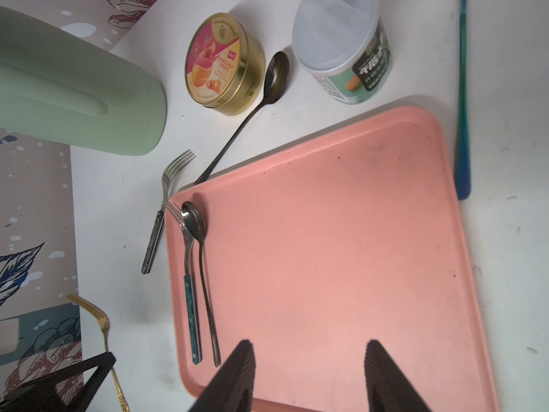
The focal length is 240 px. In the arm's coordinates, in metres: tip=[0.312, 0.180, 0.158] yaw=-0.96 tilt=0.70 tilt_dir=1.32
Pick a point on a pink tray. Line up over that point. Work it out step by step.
Pink tray: pixel (337, 265)
Going straight down, the gripper lands at: (387, 281)
Offset right in the image: about -0.049 m
Offset up in the image: about 0.009 m
Image right, in the arm's axes = (cos(yaw), sin(yaw)) = (cos(-0.96), sin(-0.96)) = (0.574, -0.819)
Image up, in the arm's axes = (-sin(yaw), cos(yaw)) = (0.819, 0.574)
Move = offset right * image right + offset up * image up = -0.049 * (0.574, -0.819) + 0.009 * (0.819, 0.574) = (-0.021, 0.045) m
Target = tip + move = (0.312, 0.180) + (-0.021, 0.045) = (0.291, 0.225) m
Length of the move = sqrt((-0.021)^2 + 0.045^2) = 0.050 m
Lined up to begin with (within 0.02 m)? 0.050 >= 0.02, so no
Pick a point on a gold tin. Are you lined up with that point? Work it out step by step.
Gold tin: pixel (224, 65)
Going straight down, the gripper lands at: (387, 281)
Offset right in the image: about -0.168 m
Offset up in the image: about 0.217 m
Image right, in the arm's axes = (cos(yaw), sin(yaw)) = (cos(-0.96), sin(-0.96)) = (0.574, -0.819)
Image up, in the arm's axes = (-sin(yaw), cos(yaw)) = (0.819, 0.574)
Move = offset right * image right + offset up * image up = -0.168 * (0.574, -0.819) + 0.217 * (0.819, 0.574) = (0.081, 0.262) m
Target = tip + move = (0.312, 0.180) + (0.081, 0.262) = (0.393, 0.442) m
Length of the move = sqrt(0.081^2 + 0.262^2) = 0.274 m
Lined up (within 0.02 m)? 0.274 >= 0.02, so no
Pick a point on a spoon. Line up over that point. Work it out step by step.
Spoon: pixel (279, 65)
Going straight down, the gripper lands at: (387, 281)
Offset right in the image: about -0.104 m
Offset up in the image: about 0.206 m
Image right, in the arm's axes = (cos(yaw), sin(yaw)) = (cos(-0.96), sin(-0.96)) = (0.574, -0.819)
Image up, in the arm's axes = (-sin(yaw), cos(yaw)) = (0.819, 0.574)
Move = offset right * image right + offset up * image up = -0.104 * (0.574, -0.819) + 0.206 * (0.819, 0.574) = (0.109, 0.203) m
Target = tip + move = (0.312, 0.180) + (0.109, 0.203) = (0.421, 0.383) m
Length of the move = sqrt(0.109^2 + 0.203^2) = 0.230 m
Lined up to begin with (within 0.02 m)? 0.230 >= 0.02, so no
